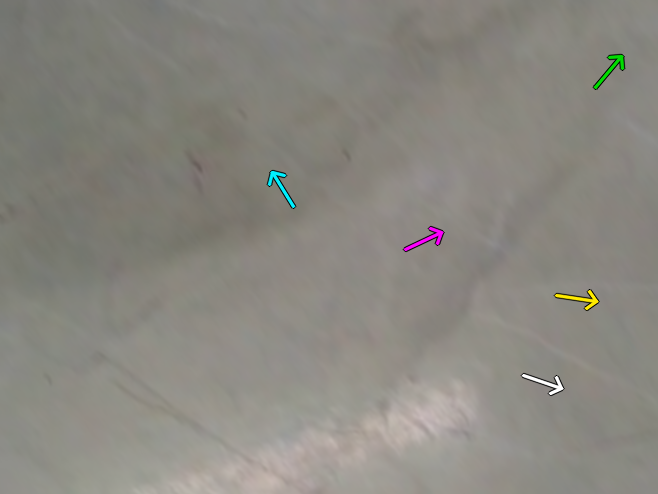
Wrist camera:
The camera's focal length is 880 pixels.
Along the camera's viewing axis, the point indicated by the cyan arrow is 122mm out.
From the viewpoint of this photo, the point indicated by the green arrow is 132mm away.
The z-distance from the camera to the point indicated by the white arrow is 148mm.
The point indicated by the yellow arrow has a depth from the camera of 144mm.
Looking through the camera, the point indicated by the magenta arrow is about 132mm away.
